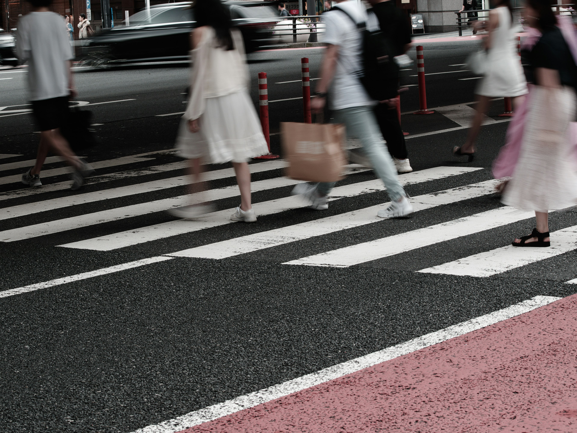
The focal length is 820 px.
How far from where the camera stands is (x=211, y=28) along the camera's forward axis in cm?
599

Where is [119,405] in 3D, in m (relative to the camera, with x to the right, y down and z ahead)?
(-0.67, 0.75, 3.25)

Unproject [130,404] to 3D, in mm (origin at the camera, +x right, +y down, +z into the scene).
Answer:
(-626, 745, 3262)

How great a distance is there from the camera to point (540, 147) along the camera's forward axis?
17.1 feet

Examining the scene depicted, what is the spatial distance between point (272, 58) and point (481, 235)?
21.4 metres

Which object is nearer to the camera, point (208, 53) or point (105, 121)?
point (208, 53)

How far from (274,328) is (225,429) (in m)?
1.13

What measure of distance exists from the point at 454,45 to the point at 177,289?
2719 cm

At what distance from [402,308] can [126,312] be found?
1.48 meters

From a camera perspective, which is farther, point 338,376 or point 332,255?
point 332,255

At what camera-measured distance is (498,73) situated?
27.0 ft

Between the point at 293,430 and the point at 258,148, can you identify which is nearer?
the point at 293,430

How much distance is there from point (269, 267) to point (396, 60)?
9.45 ft

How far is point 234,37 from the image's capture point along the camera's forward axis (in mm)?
6152

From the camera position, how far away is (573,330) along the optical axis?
3783 mm

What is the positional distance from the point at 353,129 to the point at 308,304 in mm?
2259

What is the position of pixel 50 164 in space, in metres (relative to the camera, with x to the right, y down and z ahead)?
(-2.98, -0.66, 10.27)

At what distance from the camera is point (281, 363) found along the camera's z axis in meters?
3.61

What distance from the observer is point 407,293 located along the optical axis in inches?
178

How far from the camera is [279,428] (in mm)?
2967

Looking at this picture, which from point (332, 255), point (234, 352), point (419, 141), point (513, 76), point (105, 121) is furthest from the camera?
point (105, 121)

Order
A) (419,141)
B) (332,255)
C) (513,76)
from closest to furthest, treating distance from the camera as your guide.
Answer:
(332,255)
(513,76)
(419,141)

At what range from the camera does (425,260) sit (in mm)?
5184
